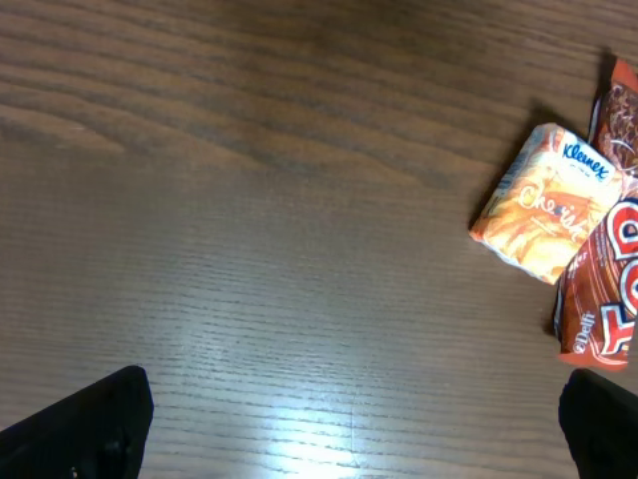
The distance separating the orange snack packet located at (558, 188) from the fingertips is 18 centimeters.
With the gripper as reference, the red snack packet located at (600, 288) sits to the right.
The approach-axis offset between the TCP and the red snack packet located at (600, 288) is 14 centimeters.
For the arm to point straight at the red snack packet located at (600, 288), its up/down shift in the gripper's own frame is 6 centimeters down.
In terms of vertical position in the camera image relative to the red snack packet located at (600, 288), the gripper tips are further down.
